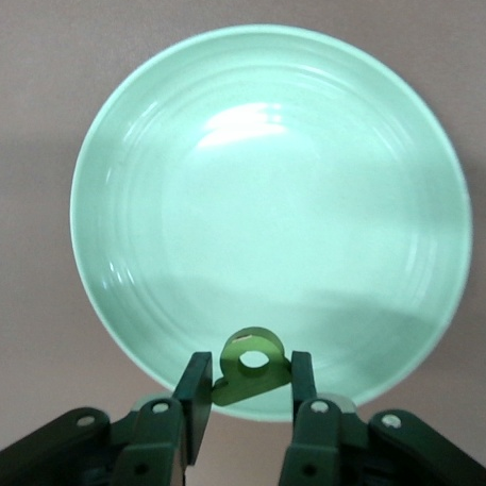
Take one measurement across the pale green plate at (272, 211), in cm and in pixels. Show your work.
True size ~ 19.5 cm
Edge pixels: (72, 193), (471, 229)
Apparent size = sqrt((471 - 72)**2 + (229 - 193)**2) = 401 px
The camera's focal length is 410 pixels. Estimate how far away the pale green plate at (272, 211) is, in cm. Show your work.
Distance = focal length * true size / apparent size = 410 * 19.5 / 401 = 19.9 cm
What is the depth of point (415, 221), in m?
0.205
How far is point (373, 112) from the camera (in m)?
0.195
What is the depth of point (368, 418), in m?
0.250
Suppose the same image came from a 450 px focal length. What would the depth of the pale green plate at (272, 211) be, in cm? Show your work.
Distance = focal length * true size / apparent size = 450 * 19.5 / 401 = 21.9 cm
